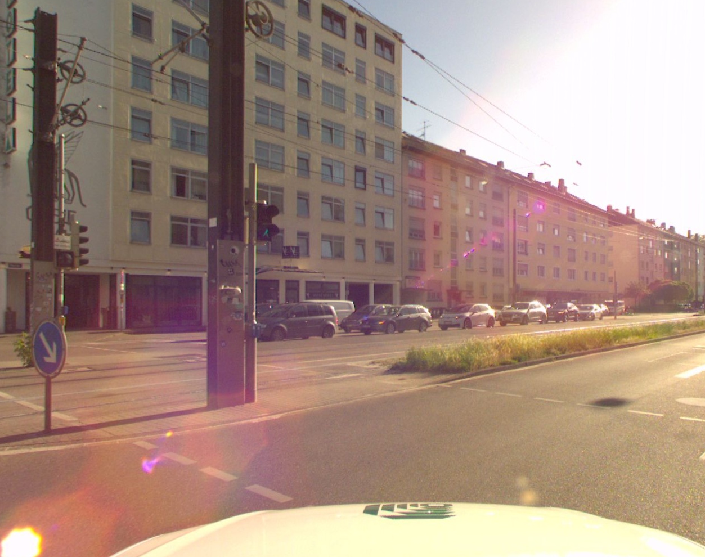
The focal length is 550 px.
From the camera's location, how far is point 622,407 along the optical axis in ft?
23.9

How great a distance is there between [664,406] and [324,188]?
115 feet

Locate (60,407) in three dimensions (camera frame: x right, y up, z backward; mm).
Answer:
(-4012, -1777, -7961)

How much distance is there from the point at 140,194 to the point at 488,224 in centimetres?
3695

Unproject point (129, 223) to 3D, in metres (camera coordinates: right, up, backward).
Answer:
(-11.88, 2.94, -30.87)

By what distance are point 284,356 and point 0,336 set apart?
56.4 feet

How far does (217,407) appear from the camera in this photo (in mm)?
7582

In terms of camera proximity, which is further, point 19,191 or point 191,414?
point 19,191

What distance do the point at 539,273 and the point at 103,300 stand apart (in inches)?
1977

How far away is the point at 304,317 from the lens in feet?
75.6

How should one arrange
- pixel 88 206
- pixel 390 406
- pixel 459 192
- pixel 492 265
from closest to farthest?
pixel 390 406 → pixel 88 206 → pixel 459 192 → pixel 492 265

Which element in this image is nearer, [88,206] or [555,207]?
[88,206]

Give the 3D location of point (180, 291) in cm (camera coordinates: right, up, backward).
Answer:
(-996, -74, -3327)

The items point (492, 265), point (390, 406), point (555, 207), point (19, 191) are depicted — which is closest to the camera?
point (390, 406)

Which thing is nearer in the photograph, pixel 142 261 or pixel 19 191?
pixel 19 191

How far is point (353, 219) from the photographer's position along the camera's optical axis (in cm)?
4271

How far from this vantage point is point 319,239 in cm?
4017

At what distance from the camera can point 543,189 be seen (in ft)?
216

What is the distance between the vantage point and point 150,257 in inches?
1244

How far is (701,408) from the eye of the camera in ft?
23.6

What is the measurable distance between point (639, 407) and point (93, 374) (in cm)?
1015

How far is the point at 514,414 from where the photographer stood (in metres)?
6.88

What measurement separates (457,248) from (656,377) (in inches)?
1722
